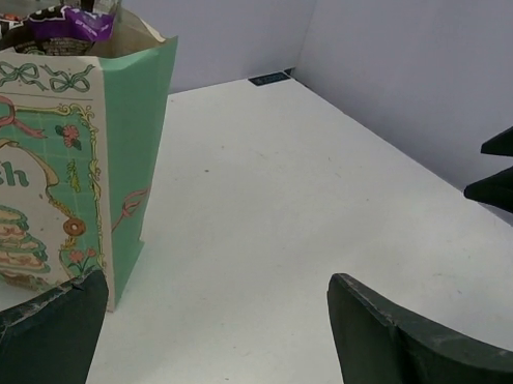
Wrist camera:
[request] For alignment with the bag located at 31,148, is a left correction of the hand required? Yes or no?
[reply] yes
[request] Along the gripper's forward direction, how far do the fingertips have left to the bag located at 31,148 (millimetres)?
[reply] 165 millimeters
